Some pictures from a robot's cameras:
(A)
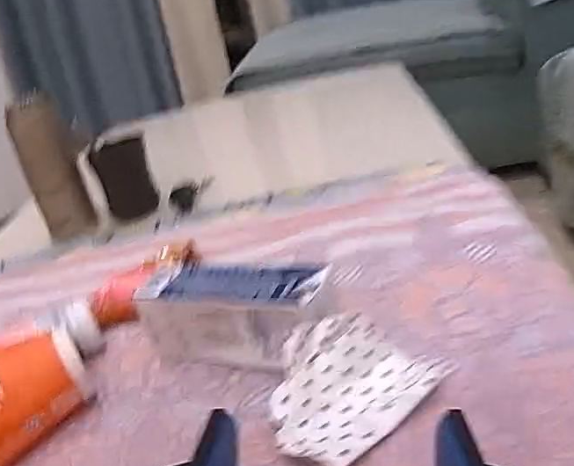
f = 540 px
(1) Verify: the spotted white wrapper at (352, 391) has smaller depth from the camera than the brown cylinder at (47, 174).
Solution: Yes
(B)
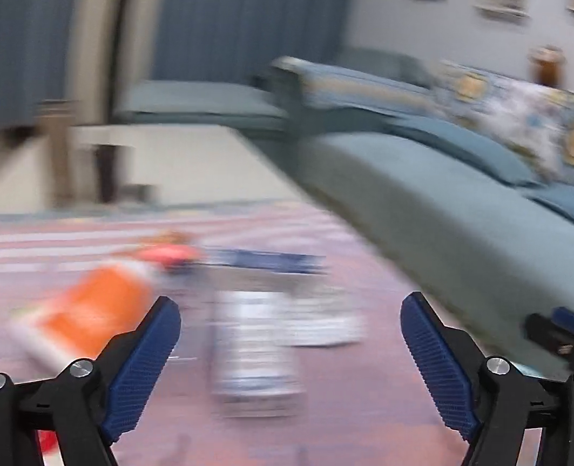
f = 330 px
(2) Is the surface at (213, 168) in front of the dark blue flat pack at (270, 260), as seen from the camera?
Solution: No
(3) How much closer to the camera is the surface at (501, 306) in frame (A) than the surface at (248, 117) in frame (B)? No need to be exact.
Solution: 98 cm
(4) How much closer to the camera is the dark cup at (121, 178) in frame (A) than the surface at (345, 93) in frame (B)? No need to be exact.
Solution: 57 cm
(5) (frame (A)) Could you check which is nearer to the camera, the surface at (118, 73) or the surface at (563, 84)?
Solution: The surface at (563, 84)
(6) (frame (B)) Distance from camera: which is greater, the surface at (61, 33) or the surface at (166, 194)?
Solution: The surface at (61, 33)
